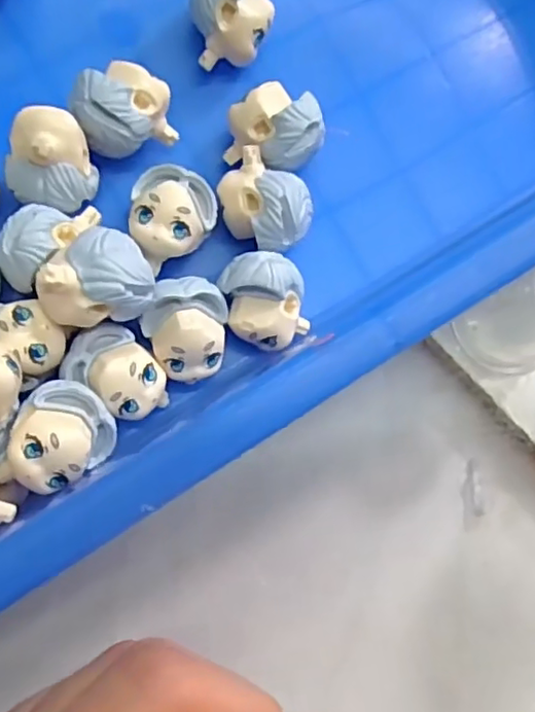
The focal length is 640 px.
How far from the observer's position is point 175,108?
0.661 ft

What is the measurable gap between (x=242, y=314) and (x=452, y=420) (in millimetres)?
80

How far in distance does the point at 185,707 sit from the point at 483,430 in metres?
0.140

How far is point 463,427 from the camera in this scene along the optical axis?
0.210m

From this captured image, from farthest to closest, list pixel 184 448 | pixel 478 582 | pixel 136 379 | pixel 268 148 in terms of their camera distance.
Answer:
1. pixel 478 582
2. pixel 268 148
3. pixel 136 379
4. pixel 184 448

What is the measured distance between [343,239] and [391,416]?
58 mm

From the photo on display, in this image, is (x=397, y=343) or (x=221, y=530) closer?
(x=397, y=343)

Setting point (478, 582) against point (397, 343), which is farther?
point (478, 582)

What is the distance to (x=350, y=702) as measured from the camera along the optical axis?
7.58 inches

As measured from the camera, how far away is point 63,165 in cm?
17.0

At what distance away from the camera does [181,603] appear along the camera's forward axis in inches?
7.42

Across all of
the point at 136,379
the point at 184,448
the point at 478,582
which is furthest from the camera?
the point at 478,582

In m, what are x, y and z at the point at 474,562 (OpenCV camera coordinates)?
(0.067, 0.067, 0.207)

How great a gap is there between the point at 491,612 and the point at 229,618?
0.086 m

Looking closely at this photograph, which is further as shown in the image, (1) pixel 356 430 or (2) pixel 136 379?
(1) pixel 356 430

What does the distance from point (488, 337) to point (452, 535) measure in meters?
0.064

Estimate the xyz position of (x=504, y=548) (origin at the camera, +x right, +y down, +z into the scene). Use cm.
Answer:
(7.8, 6.3, 21.1)

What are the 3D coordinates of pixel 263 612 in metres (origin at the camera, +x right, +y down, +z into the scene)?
(-0.001, 0.078, 0.192)

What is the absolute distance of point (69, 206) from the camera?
177 mm

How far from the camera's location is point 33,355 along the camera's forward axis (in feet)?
0.531

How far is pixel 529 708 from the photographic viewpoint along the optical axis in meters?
0.207

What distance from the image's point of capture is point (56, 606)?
181mm

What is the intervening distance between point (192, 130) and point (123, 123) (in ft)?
0.105
